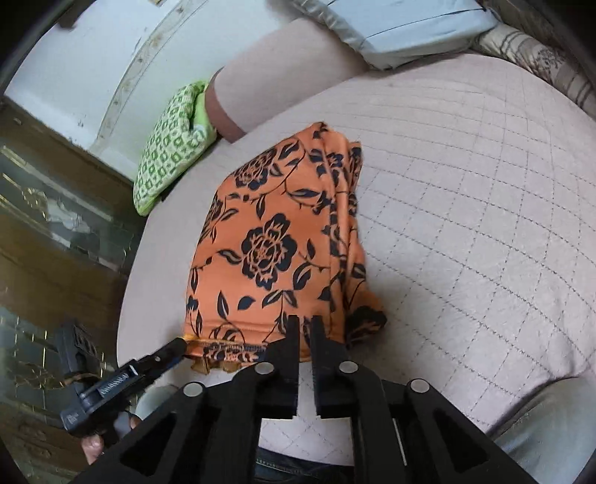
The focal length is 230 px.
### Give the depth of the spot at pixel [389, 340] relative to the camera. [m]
0.172 metres

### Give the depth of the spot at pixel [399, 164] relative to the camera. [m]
0.239 metres

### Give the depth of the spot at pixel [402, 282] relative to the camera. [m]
0.187 metres

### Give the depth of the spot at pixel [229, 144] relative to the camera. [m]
0.619 metres

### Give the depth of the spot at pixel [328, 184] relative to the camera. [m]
0.210 metres

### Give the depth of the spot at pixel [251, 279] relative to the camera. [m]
0.219 metres

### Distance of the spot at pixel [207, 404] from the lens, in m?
0.061 metres

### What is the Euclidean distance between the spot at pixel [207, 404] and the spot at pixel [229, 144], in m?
0.718 metres

